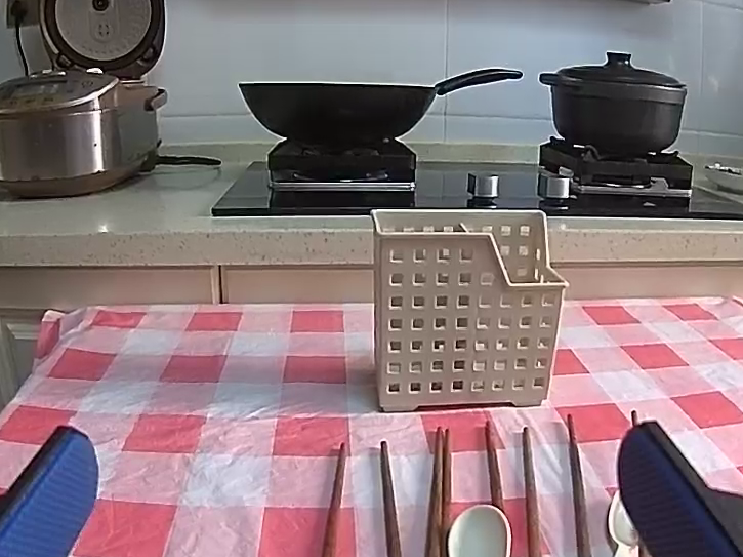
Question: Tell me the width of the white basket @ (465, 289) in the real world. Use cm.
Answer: 14.3cm

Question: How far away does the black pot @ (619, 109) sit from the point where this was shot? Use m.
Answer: 0.887m

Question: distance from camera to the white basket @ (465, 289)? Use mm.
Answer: 465mm

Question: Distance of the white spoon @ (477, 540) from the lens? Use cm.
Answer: 32.4cm

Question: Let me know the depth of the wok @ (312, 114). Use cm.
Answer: 87.5cm

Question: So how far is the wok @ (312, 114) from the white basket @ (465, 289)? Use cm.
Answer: 48.9cm

